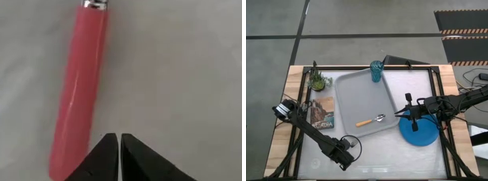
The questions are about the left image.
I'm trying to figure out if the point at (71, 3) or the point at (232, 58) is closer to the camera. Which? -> The point at (71, 3)
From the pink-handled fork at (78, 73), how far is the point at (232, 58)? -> About 8.7 cm
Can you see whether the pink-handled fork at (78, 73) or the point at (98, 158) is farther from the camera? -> The pink-handled fork at (78, 73)
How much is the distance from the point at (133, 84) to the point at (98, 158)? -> About 6.9 cm
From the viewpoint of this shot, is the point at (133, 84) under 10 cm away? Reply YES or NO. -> NO
